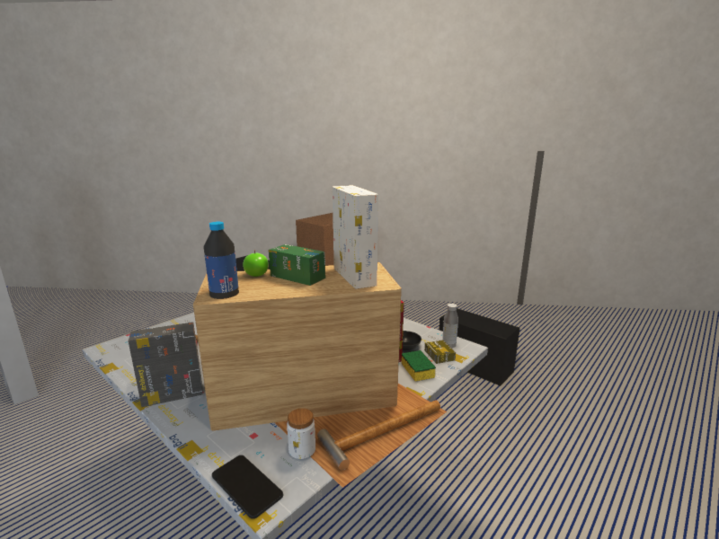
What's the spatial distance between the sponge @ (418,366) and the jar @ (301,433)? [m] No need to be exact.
0.44
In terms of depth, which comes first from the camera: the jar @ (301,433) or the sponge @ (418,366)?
jar
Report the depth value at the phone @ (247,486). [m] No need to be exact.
0.84
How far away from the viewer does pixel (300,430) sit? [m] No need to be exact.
0.89
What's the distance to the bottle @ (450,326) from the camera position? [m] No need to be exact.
1.36
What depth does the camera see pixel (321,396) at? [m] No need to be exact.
1.03
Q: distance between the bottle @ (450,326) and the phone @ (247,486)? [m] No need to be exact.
0.78
